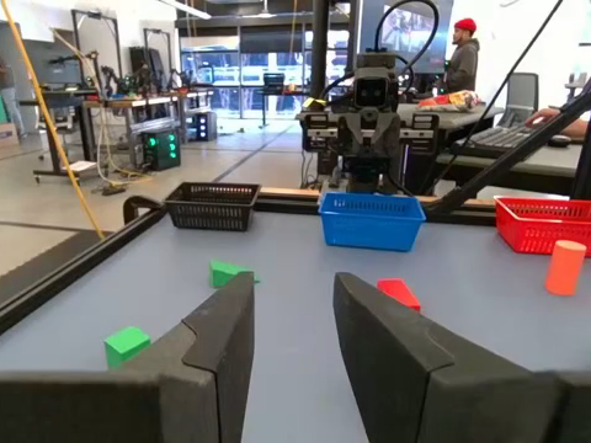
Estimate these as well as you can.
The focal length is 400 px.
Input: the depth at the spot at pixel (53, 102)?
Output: 402 cm.
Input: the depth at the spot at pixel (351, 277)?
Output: 10 cm.
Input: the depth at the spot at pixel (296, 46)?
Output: 542 cm.
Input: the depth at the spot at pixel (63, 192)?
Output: 395 cm.
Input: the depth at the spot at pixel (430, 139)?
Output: 57 cm.
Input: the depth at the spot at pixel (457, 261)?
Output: 59 cm.
